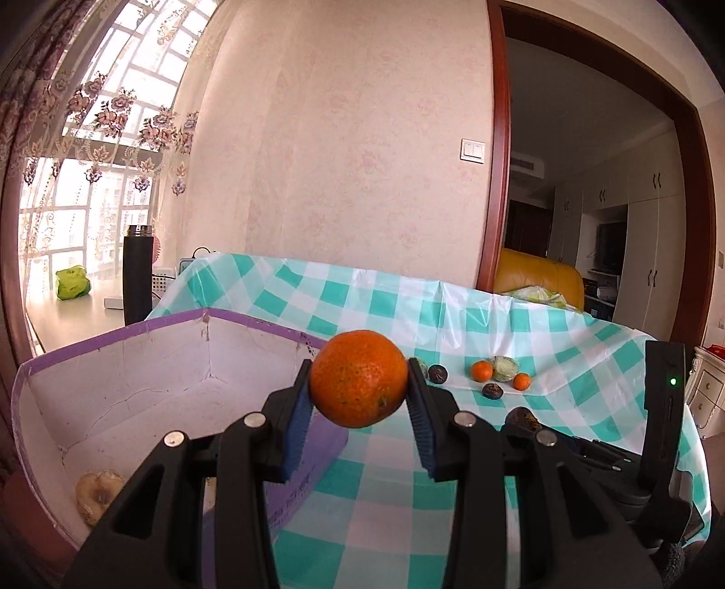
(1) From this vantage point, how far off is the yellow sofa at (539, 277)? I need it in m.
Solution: 1.406 meters
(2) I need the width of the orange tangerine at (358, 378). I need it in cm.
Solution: 3.8 centimeters
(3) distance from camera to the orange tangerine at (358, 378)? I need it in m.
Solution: 0.100 meters
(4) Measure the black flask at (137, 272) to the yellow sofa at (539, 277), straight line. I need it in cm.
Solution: 178.1 centimeters
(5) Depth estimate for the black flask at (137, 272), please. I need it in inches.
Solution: 15.3 inches
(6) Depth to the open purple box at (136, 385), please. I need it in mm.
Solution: 261 millimeters
